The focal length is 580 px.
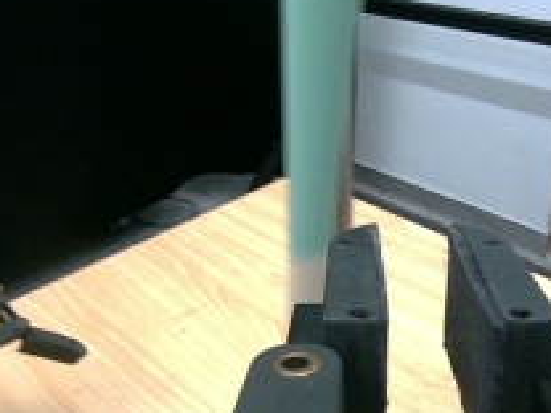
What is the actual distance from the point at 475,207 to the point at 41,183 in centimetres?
120.6

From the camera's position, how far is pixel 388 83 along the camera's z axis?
180.5cm

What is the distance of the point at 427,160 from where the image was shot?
180.2 cm

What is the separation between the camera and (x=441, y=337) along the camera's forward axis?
0.506 metres

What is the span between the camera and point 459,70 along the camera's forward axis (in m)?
1.598

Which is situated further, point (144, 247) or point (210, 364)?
point (144, 247)

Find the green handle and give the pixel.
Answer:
(321, 78)

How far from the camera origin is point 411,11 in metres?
1.308

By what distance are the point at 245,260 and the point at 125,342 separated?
0.509 feet

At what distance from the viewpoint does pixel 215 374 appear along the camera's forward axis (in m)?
0.497

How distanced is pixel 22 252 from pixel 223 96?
68.0 centimetres

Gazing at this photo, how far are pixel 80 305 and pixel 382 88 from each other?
142.0cm

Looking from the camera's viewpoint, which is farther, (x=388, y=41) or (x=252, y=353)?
(x=388, y=41)

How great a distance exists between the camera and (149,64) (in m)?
1.554

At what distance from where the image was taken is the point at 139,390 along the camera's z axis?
49.2cm

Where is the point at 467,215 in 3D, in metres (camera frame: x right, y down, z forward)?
(0.611, 0.028, 1.765)

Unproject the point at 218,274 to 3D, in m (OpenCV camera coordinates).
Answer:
(-0.058, 0.072, 0.624)

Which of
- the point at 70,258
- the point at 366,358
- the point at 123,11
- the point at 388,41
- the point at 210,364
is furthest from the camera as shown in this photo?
the point at 388,41
